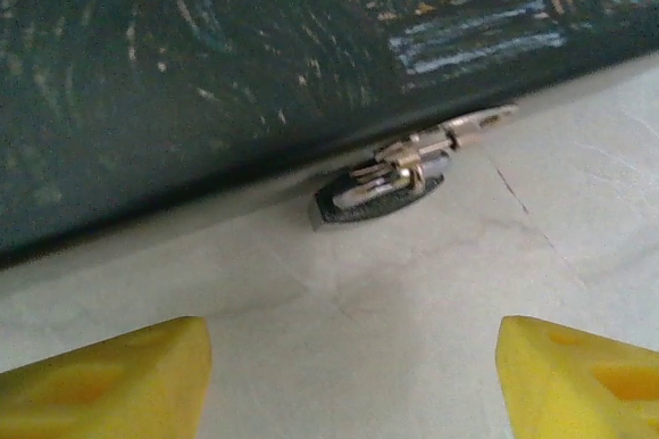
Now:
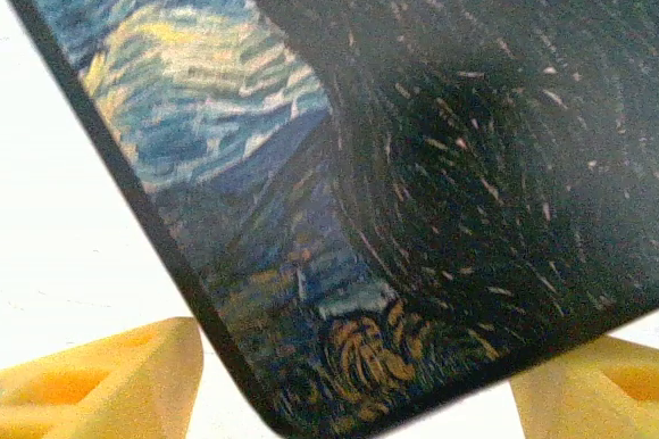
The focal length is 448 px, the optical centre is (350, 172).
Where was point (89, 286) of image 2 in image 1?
out of view
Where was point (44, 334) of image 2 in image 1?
out of view
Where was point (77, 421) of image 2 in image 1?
on the gripper
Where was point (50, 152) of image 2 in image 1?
out of view
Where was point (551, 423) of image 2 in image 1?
on the gripper
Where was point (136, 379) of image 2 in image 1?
on the gripper
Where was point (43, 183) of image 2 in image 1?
out of view
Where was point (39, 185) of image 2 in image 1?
out of view
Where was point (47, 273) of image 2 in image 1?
out of view
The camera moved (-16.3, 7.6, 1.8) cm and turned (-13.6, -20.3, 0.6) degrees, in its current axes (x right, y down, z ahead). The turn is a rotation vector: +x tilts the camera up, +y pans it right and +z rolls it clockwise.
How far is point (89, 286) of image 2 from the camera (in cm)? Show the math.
Match in image 1: out of view, so can't triangulate
Depth by eye ≈ 17.9 cm
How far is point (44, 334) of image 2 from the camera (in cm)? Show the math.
Match in image 1: out of view, so can't triangulate
Depth by eye ≈ 18.5 cm
